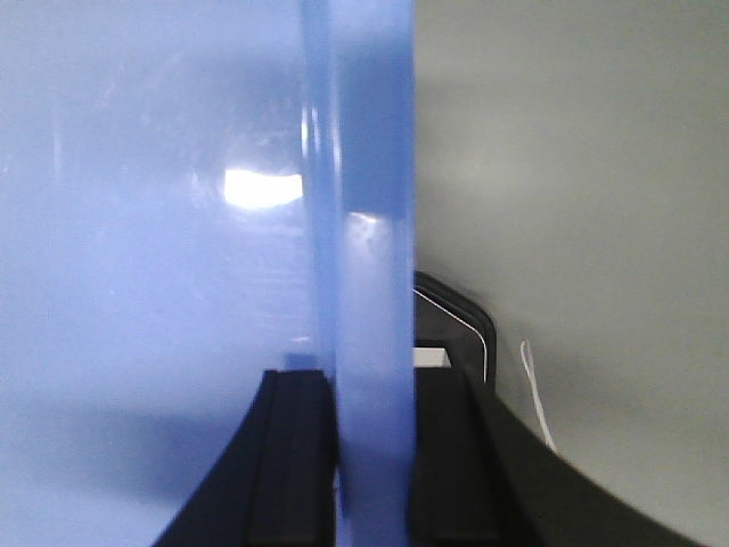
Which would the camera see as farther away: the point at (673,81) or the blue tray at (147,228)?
point at (673,81)
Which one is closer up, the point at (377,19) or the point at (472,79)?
point at (377,19)
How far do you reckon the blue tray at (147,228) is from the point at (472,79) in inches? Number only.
39.1
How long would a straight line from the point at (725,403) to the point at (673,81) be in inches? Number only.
22.9
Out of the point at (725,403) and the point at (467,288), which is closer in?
point at (725,403)
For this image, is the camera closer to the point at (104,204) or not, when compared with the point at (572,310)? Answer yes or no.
yes
